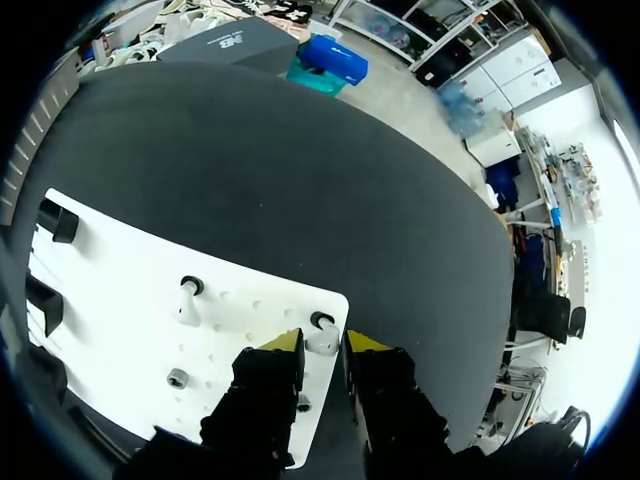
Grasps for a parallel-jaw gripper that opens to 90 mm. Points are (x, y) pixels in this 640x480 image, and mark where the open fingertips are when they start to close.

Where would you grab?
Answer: [[162, 295], [222, 303]]

